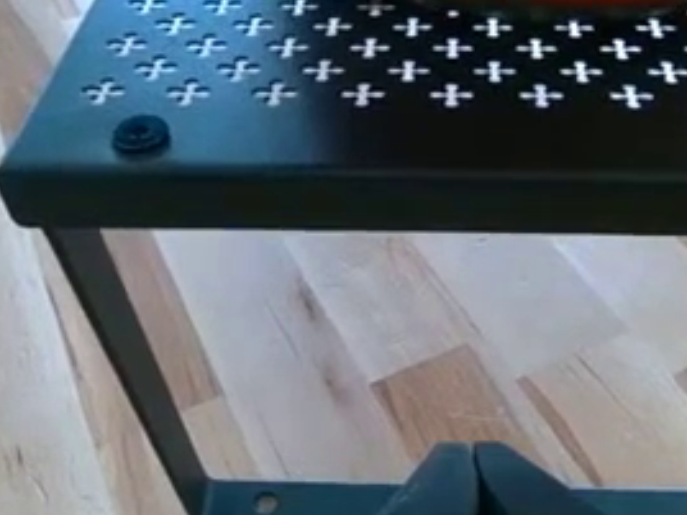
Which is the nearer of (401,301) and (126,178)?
(126,178)

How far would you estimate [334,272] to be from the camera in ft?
1.021

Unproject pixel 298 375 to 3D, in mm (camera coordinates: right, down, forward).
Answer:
(-14, 40, 279)

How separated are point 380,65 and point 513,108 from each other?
0.092 feet

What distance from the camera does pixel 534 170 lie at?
0.442 ft

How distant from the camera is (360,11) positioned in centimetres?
17.4

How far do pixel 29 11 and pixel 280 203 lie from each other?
388 mm

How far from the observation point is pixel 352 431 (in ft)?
0.855

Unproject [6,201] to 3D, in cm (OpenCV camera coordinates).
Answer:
(-5.8, -0.9, 14.9)

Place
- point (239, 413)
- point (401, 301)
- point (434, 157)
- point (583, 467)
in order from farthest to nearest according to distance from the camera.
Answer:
point (401, 301) → point (239, 413) → point (583, 467) → point (434, 157)

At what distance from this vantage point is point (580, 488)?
0.784 ft

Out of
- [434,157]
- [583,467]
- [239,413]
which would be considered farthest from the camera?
[239,413]

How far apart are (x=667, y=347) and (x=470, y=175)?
16.9cm

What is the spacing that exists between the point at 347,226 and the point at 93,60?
6.3 centimetres

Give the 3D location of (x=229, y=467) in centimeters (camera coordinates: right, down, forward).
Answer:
(-3.5, 6.5, 25.5)

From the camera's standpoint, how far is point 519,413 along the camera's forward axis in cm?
26.0

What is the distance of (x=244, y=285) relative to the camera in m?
0.311

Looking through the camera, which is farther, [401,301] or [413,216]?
[401,301]

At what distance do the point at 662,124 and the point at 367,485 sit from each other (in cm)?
14.5

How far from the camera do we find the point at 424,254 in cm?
31.4

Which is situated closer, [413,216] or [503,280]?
[413,216]

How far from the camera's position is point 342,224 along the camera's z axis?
14.4 centimetres

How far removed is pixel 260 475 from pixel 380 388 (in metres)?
0.049
